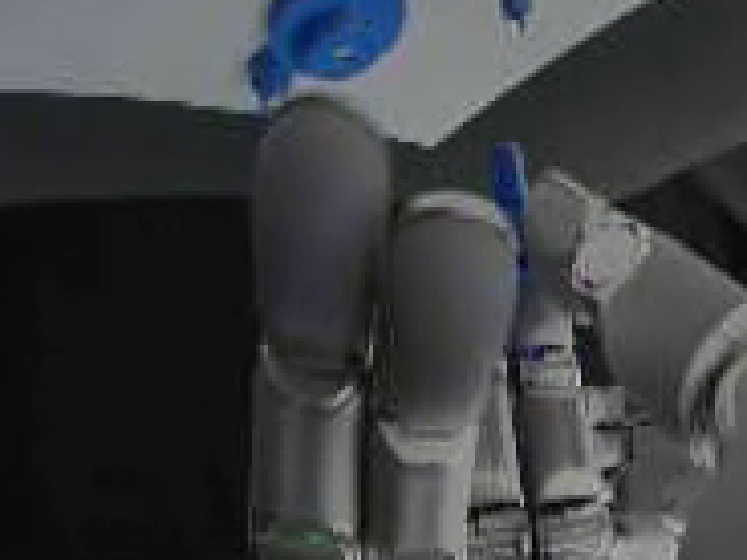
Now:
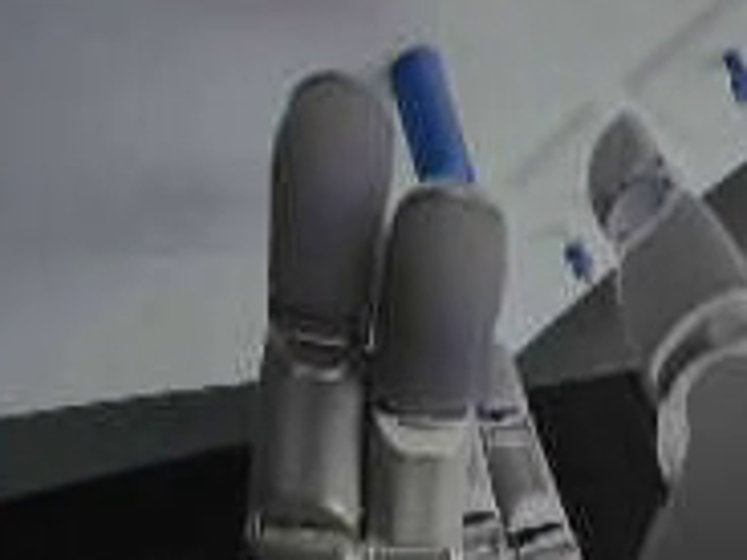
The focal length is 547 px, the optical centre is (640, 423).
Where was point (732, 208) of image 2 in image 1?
[715, 27]
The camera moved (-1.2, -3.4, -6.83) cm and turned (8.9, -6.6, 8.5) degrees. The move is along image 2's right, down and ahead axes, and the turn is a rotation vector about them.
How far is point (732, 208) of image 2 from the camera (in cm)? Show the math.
In image 1: (715, 27)
Lens distortion: too large to triangulate
Depth ≈ 44.4 cm
